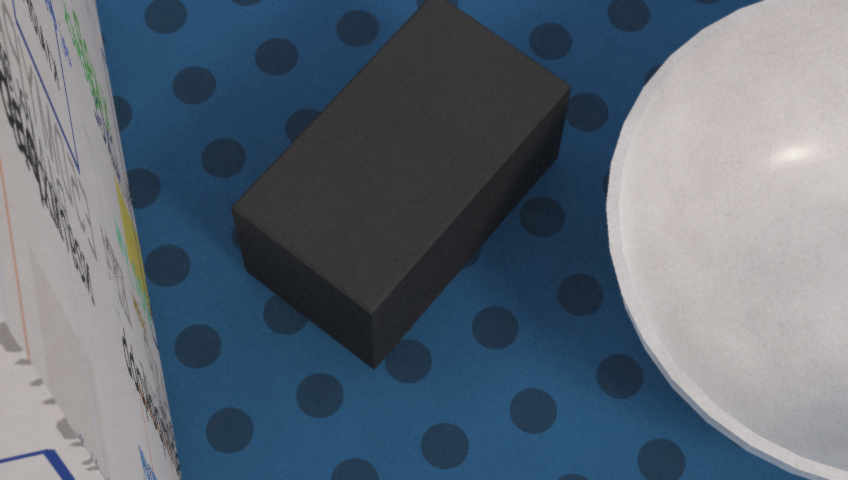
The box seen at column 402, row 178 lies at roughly 15.6 inches from the camera.
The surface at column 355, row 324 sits 15.7 inches from the camera.
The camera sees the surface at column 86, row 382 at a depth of 10.0 inches.
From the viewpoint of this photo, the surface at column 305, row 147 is 15.7 inches away.
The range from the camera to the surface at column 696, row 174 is 16.8 inches.
